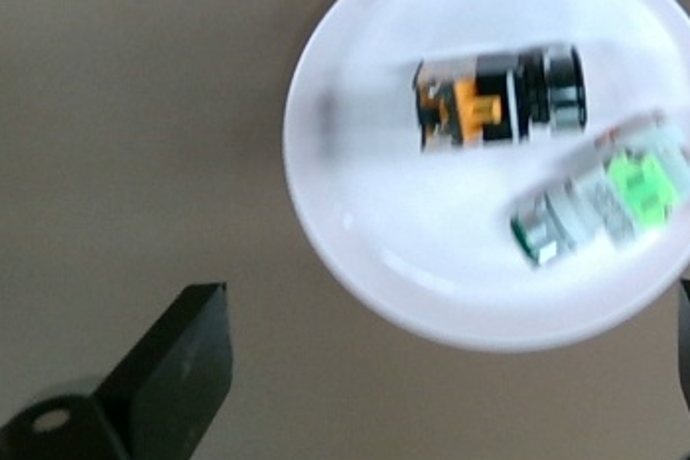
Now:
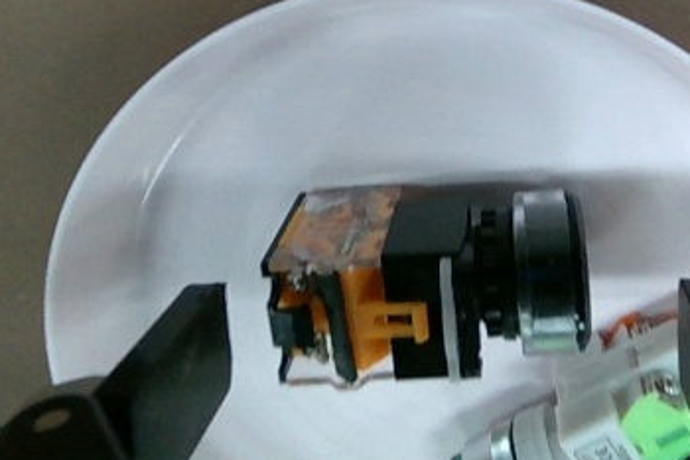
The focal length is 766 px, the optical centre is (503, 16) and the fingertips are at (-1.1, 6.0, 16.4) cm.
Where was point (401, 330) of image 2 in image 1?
[486, 117]
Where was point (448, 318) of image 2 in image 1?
[512, 106]
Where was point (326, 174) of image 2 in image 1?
[435, 50]
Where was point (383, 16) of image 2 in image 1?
out of view
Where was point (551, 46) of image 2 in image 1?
out of view
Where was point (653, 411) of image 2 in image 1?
[624, 165]
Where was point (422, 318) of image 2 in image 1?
[498, 107]
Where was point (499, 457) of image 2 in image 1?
[540, 212]
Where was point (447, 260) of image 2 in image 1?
[511, 72]
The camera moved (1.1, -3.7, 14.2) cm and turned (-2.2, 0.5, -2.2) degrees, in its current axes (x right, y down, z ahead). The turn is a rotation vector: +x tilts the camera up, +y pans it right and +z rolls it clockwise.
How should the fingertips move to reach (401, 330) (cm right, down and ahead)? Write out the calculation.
Same point in image 1: (486, 117)
Lens distortion: small
Corrected for the turn = (486, 117) rotated by (2.2, -0.5, 2.2) degrees = (476, 86)
Shift in y = 86 - 330 = -244 px
Pixels from centre = 86 - 16 = 70 px
Depth = (focal length * move down - pixels from centre * move ahead) / shift = (766 * (-3.7) - 70 * 14.2) / (-244) = (-2834.2 - 994) / (-244) = -3828.2 / (-244) = 15.7 cm
Right of the camera = (x - centre x) * depth / focal length = (401 - 503) * 15.7 / 766 = -2.1 cm
Down from the camera = (y - centre y) * depth / focal length = (330 - 16) * 15.7 / 766 = 6.4 cm
From the fingertips = (right, down, depth) - fingertips = (-2.1, 6.4, 15.7) - (-1.1, 6.0, 16.4) = (-1.0, 0.4, -0.7) cm
Is that point where the fingertips would close? yes
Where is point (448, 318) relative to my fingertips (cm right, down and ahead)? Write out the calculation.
Same point in image 1: (512, 106)
Lens distortion: small
Corrected for the turn = (512, 106) rotated by (2.2, -0.5, 2.2) degrees = (502, 76)
Shift in y = 76 - 318 = -242 px
Pixels from centre = 76 - 16 = 60 px
Depth = (focal length * move down - pixels from centre * move ahead) / shift = (766 * (-3.7) - 60 * 14.2) / (-242) = (-2834.2 - 852) / (-242) = -3686.2 / (-242) = 15.2 cm
Right of the camera = (x - centre x) * depth / focal length = (448 - 503) * 15.2 / 766 = -1.1 cm
Down from the camera = (y - centre y) * depth / focal length = (318 - 16) * 15.2 / 766 = 6.0 cm
From the fingertips = (right, down, depth) - fingertips = (-1.1, 6.0, 15.2) - (-1.1, 6.0, 16.4) = (0.0, 0.0, -1.2) cm
Is that point where the fingertips would close? yes
